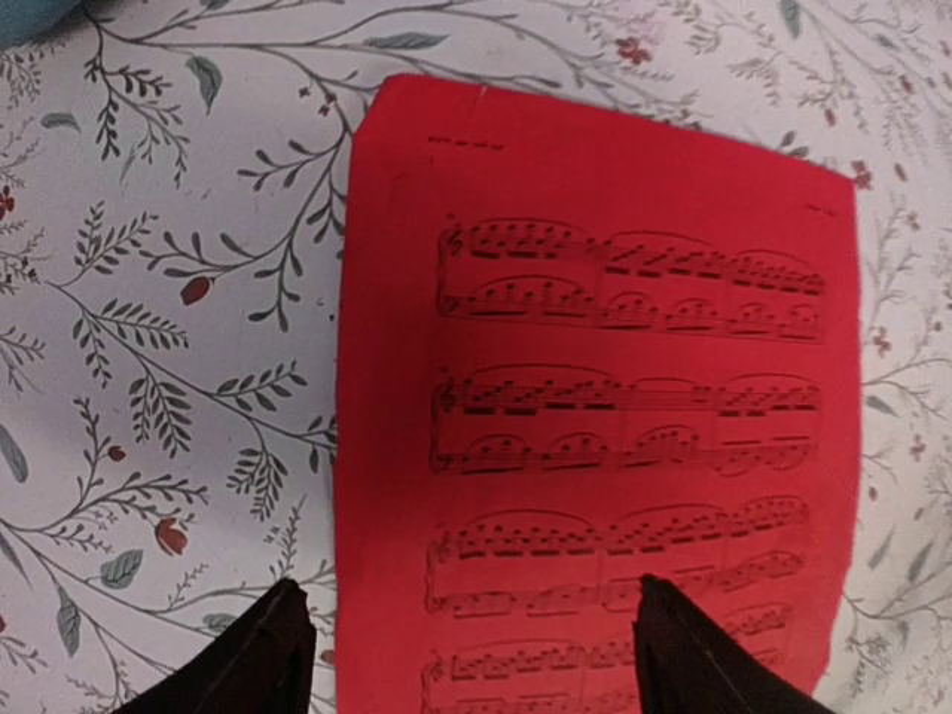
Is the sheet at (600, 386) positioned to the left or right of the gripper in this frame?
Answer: Right
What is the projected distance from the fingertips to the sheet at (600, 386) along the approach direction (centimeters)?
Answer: 7.4 cm
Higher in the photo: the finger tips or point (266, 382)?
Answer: Point (266, 382)
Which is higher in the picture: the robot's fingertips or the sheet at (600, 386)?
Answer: The sheet at (600, 386)
